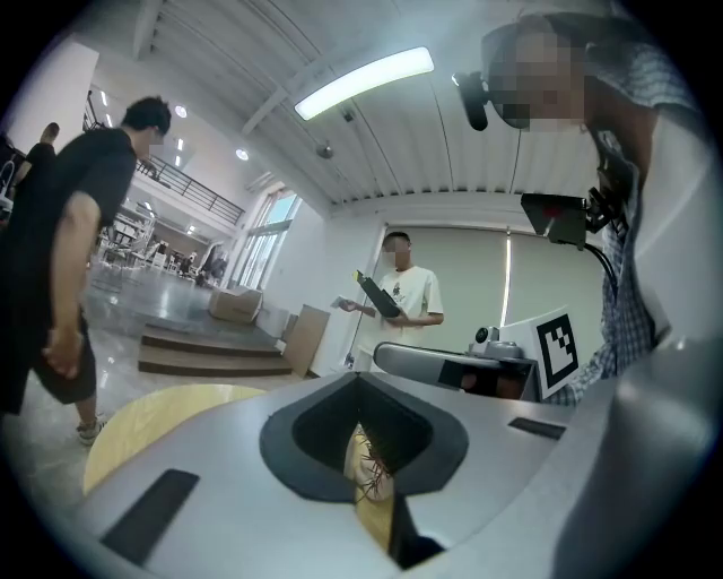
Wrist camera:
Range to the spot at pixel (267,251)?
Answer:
About 408.3 centimeters.
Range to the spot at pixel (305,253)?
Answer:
About 305.4 centimeters.
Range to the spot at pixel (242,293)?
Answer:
About 267.1 centimeters.
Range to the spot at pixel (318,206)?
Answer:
About 267.6 centimeters.
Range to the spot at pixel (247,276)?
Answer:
About 418.2 centimeters.
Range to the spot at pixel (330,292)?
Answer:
About 255.8 centimeters.
